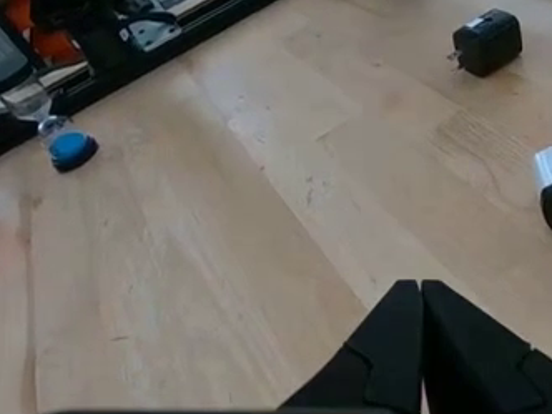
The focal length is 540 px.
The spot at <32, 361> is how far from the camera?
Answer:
about 36.9 cm
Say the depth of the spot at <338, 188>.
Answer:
about 35.9 cm
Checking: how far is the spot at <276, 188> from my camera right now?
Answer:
about 38.8 cm
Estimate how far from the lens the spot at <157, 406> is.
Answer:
about 29.6 cm
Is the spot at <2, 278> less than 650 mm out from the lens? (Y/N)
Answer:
Y
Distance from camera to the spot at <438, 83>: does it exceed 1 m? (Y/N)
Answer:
N
